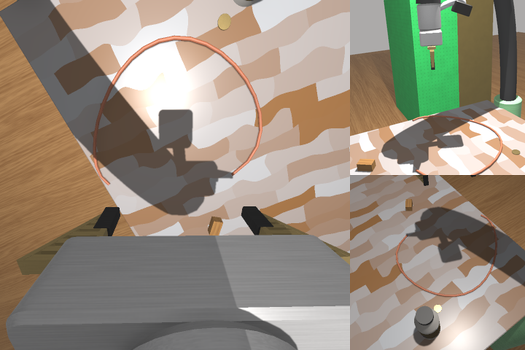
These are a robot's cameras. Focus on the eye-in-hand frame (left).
**Question:** How much is the distance from the surface at [156, 211] to the block at [215, 226] (centimetres)? Reply in plain English.
**Answer:** In the real scene, the surface at [156, 211] and the block at [215, 226] are separated by 12.0 centimeters, point to point.

**Question:** Depth of the coin at [224, 22] from the viewer (centimetres)? Reply in plain English.
**Answer:** The camera sees the coin at [224, 22] at a depth of 24.9 centimeters.

**Question:** Is the surface at [264, 150] in excess of 20 centimeters from the lens? (Y/N)
**Answer:** Y

**Question:** Check: the block at [215, 226] nearer than 16 centimeters to camera? (Y/N)
**Answer:** N

**Question:** How far back from the surface at [16, 110] is the surface at [30, 215] along the optical axis (centimetres)? Reply in plain English.
**Answer:** The distance from the camera to the surface at [30, 215] exceeds that to the surface at [16, 110] by 20.3 centimeters.

**Question:** How far does the camera sit from the surface at [156, 211] (centimetres)? Reply in plain English.
**Answer:** The depth of the surface at [156, 211] is 35.5 centimeters.

